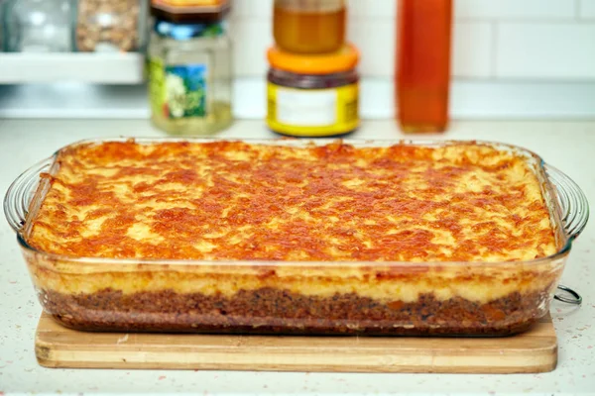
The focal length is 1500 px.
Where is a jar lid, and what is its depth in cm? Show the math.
Location: (314, 60)
Edges: (269, 61), (358, 60)
Apparent size = sqrt((358 - 269)^2 + (61 - 60)^2) = 89 px
Physical size ≈ 8.1 cm
Depth = focal length * physical size / apparent size = 1500 * 8.1 / 89 = 136.5 cm
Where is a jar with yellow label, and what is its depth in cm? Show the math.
Location: (313, 93)
Edges: (268, 98), (358, 87)
Apparent size = sqrt((358 - 268)^2 + (98 - 87)^2) = 91 px
Physical size ≈ 8.3 cm
Depth = focal length * physical size / apparent size = 1500 * 8.3 / 91 = 136.8 cm
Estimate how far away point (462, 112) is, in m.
1.480
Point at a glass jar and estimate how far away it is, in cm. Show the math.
Location: (190, 77)
Edges: (186, 24), (193, 134)
Apparent size = sqrt((193 - 186)^2 + (134 - 24)^2) = 110 px
Physical size ≈ 10.1 cm
Depth = focal length * physical size / apparent size = 1500 * 10.1 / 110 = 137.7 cm
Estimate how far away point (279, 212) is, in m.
1.062
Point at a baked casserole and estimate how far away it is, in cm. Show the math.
Location: (297, 239)
Edges: (23, 235), (566, 243)
Apparent size = sqrt((566 - 23)^2 + (243 - 235)^2) = 543 px
Physical size ≈ 37.0 cm
Depth = focal length * physical size / apparent size = 1500 * 37.0 / 543 = 102.2 cm
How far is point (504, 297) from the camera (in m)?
0.984
